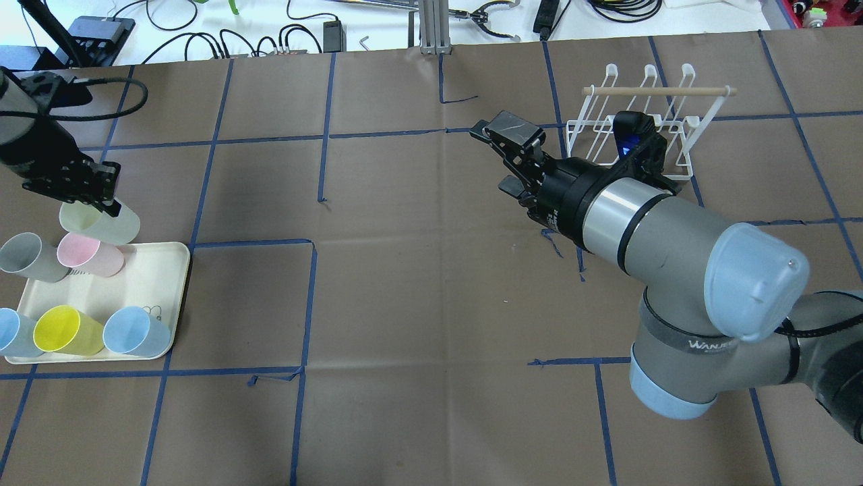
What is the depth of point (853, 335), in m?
0.371
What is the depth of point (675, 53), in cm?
103.8
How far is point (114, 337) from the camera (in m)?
0.773
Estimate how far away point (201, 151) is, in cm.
99.6
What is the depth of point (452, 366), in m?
0.783
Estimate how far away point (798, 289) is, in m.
0.333
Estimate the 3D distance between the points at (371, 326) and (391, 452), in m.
0.205
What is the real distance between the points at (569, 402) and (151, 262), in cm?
79.9
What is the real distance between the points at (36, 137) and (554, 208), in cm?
57.1
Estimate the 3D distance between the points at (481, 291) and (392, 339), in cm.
17.6
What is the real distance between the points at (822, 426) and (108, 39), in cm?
173.1
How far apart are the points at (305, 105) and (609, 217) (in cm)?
82.1
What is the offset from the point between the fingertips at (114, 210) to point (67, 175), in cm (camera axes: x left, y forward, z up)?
-0.9, -10.0, 3.7
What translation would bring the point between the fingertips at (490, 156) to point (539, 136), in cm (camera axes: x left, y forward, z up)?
-3.2, -11.5, -0.1
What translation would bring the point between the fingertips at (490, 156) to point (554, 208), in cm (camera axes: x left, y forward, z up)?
-4.5, -11.9, -7.0
